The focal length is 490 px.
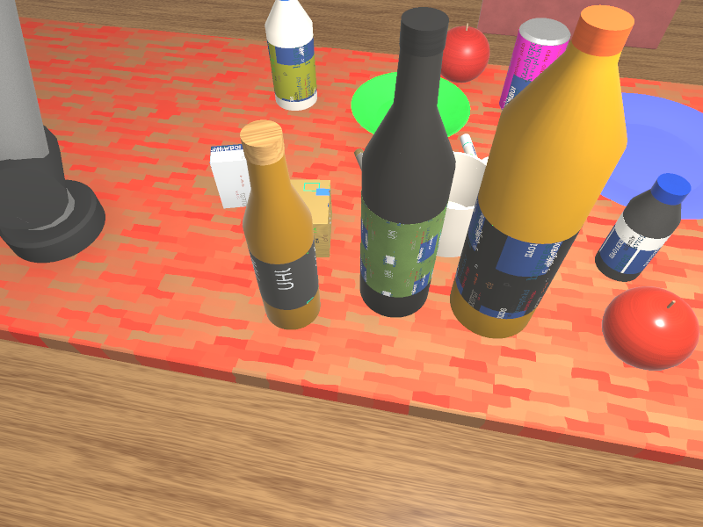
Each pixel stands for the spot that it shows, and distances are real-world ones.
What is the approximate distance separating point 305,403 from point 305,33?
2.599ft

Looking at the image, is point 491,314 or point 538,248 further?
point 491,314

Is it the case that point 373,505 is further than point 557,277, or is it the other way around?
point 373,505

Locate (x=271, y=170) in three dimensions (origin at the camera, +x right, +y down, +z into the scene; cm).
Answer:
(-5.9, -6.8, 36.3)

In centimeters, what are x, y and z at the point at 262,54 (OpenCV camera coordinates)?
(-15.2, -35.6, 84.0)

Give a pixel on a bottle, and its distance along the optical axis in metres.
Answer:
(407, 176), 0.372 metres

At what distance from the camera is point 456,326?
520 mm

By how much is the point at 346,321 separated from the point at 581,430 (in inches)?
9.66

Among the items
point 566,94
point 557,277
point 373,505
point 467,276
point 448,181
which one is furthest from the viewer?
point 373,505

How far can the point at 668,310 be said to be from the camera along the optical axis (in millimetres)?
444

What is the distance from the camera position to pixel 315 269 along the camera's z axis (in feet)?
1.556

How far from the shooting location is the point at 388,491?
1025mm

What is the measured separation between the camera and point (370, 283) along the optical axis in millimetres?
497

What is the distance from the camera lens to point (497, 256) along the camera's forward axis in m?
0.416

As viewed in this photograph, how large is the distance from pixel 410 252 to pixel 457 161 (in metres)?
0.186

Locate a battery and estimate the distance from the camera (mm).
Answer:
[467, 145], 674 mm

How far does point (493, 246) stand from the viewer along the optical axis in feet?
1.353

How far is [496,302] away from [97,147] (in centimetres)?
58.3

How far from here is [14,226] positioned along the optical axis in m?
0.524
